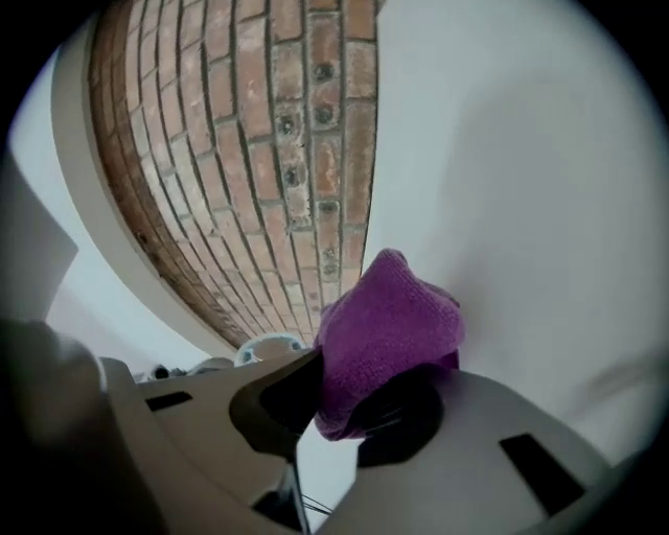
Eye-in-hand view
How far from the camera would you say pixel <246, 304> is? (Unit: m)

I'd estimate 0.536 m.

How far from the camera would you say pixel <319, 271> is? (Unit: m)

I'd estimate 0.443 m.

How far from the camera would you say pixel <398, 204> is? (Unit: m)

I'd estimate 0.209 m.

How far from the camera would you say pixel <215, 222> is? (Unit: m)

I'd estimate 0.309 m.

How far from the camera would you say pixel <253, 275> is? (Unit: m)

I'd estimate 0.437 m.

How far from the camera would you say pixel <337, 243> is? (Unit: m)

I'd estimate 0.382 m.

